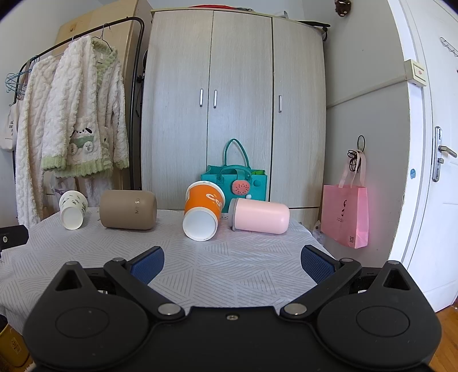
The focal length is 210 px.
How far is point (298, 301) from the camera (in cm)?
5.8
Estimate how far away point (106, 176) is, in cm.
86.4
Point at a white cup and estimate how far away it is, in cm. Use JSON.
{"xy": [72, 203], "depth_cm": 34.8}
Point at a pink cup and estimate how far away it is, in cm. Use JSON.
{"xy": [248, 215], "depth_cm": 39.5}
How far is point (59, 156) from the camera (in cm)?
56.4
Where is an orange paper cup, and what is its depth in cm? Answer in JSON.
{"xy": [205, 199], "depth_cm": 39.0}
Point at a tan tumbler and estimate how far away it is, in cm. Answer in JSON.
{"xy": [132, 209], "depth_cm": 35.4}
